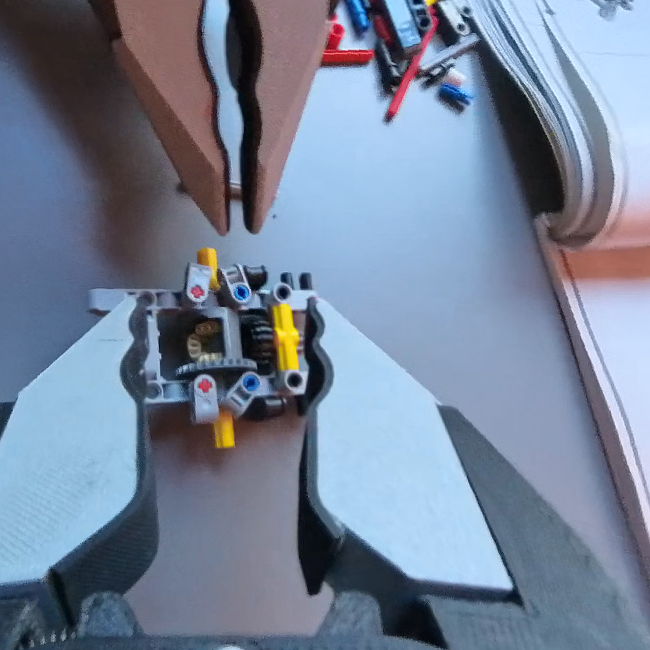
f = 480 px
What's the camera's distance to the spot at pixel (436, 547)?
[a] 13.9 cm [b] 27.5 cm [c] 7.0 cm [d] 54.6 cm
[c]
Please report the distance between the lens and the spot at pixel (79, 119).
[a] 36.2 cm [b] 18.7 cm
[b]
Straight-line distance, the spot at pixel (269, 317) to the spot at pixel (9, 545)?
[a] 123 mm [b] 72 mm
[a]
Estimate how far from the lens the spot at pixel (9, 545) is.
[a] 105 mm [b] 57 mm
[b]
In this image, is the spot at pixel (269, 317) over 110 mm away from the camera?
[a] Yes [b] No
[a]
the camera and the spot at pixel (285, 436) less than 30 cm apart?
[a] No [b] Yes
[b]
